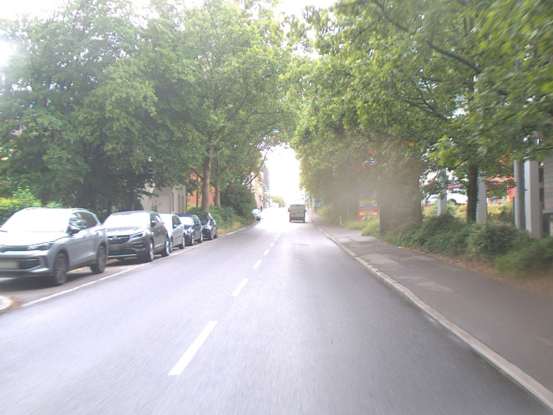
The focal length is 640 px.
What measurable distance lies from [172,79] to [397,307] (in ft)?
94.3

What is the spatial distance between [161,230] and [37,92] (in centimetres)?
2042

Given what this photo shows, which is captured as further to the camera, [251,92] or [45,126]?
[251,92]

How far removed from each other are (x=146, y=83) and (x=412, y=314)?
28.2 meters

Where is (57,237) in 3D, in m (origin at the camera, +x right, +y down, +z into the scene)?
(-4.85, 0.64, 14.56)

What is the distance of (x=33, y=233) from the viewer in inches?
579

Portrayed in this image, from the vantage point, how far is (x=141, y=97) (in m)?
34.3

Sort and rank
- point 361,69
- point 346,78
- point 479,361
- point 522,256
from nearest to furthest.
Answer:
1. point 479,361
2. point 522,256
3. point 361,69
4. point 346,78

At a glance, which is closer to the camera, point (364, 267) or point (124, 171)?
point (364, 267)

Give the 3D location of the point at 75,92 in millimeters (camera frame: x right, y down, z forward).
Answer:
(-11412, -6215, 37410)

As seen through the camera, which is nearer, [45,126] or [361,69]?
[361,69]

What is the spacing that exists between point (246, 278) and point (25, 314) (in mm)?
5970

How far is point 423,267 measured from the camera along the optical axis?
55.8 ft

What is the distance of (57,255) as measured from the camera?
46.8 feet

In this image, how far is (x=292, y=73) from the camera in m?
22.6

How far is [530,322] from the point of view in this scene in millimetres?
8528

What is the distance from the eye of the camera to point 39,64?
3670 cm

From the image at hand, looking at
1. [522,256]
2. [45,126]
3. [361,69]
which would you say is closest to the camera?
[522,256]

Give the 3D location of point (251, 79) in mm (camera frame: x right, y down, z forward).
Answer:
(-1614, -8067, 42893)

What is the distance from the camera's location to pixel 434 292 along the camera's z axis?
39.1ft

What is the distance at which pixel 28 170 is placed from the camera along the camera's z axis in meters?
41.0

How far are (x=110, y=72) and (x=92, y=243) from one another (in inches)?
917

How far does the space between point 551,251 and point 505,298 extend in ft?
5.88
